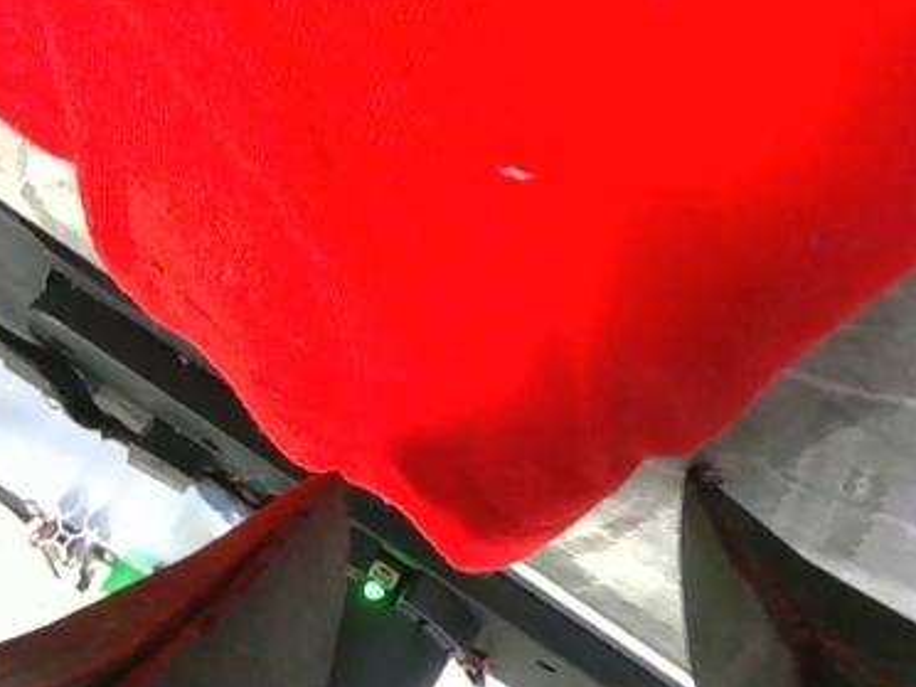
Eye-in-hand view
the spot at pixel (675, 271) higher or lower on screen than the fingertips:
higher
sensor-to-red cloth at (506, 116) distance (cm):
9
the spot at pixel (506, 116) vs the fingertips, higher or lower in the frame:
higher
